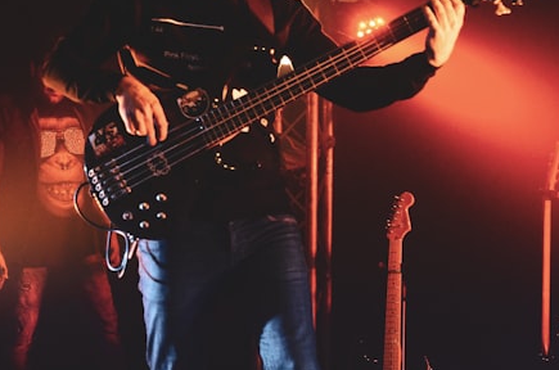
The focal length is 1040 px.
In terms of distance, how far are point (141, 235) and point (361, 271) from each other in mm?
4646

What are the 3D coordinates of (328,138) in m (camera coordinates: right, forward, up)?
(0.29, 6.22, 0.28)

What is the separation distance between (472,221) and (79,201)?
4802mm

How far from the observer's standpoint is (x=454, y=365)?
23.3 ft

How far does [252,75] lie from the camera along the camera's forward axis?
3.05 meters

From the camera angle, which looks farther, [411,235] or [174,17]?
[411,235]

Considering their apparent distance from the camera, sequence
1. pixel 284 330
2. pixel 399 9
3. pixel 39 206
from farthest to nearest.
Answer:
pixel 399 9, pixel 39 206, pixel 284 330

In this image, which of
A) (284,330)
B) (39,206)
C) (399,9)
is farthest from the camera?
(399,9)

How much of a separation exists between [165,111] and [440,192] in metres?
4.76

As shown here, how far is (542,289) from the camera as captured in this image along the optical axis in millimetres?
6571

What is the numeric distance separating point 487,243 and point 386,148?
97 cm

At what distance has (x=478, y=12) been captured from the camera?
7.40 m

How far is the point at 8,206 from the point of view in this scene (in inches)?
240

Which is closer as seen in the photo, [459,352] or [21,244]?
[21,244]

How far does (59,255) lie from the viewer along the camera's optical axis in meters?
5.83

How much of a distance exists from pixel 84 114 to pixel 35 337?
5.06 feet

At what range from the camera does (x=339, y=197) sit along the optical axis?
750 centimetres

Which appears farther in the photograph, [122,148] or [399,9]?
[399,9]

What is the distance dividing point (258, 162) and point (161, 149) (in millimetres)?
282

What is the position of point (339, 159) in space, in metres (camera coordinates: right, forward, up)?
(0.43, 7.50, 0.18)

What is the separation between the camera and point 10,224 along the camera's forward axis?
6073mm

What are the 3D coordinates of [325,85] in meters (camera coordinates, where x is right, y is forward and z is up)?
(0.14, 3.16, 0.30)

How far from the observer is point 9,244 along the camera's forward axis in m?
6.27
